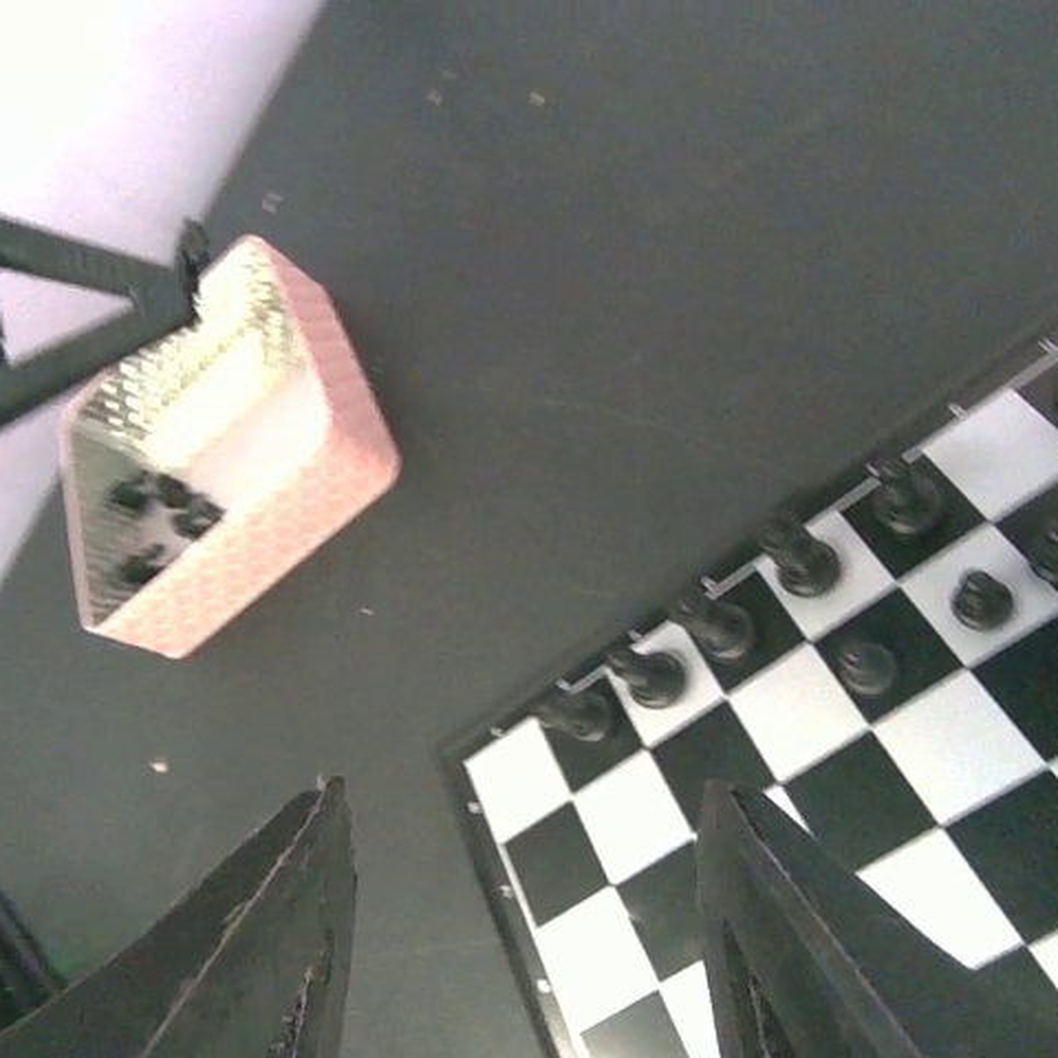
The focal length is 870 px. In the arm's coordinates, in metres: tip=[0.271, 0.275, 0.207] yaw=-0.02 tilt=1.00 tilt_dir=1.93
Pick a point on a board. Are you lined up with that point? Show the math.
Board: at (1021, 794)
Going straight down, the gripper lands at: (864, 901)
Gap right in the picture ≈ 0.047 m
Gap up in the picture ≈ 0.025 m
Picture right, in the arm's axes = (cos(yaw), sin(yaw)) = (cos(-0.02), sin(-0.02)) = (1.000, -0.020)
Picture up, in the arm's axes = (-sin(yaw), cos(yaw)) = (0.020, 1.000)
Move = gap right * picture right + gap up * picture up = 0.047 * (1.000, -0.020) + 0.025 * (0.020, 1.000) = (0.048, 0.024) m
Target = tip + move = (0.271, 0.275) + (0.048, 0.024) = (0.319, 0.299) m
Length of the move = sqrt(0.048^2 + 0.024^2) = 0.054 m
Lined up (within 0.02 m)? 0.054 >= 0.02, so no
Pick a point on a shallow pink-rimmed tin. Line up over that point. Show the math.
Shallow pink-rimmed tin: at (272, 428)
Going straight down, the gripper lands at: (864, 901)
Gap right in the picture ≈ -0.275 m
Gap up in the picture ≈ 0.250 m
Picture right, in the arm's axes = (cos(yaw), sin(yaw)) = (cos(-0.02), sin(-0.02)) = (1.000, -0.020)
Picture up, in the arm's axes = (-sin(yaw), cos(yaw)) = (0.020, 1.000)
Move = gap right * picture right + gap up * picture up = -0.275 * (1.000, -0.020) + 0.250 * (0.020, 1.000) = (-0.270, 0.256) m
Target = tip + move = (0.271, 0.275) + (-0.270, 0.256) = (0.001, 0.531) m
Length of the move = sqrt((-0.270)^2 + 0.256^2) = 0.372 m
Already lined up (within 0.02 m)? 0.372 >= 0.02, so no
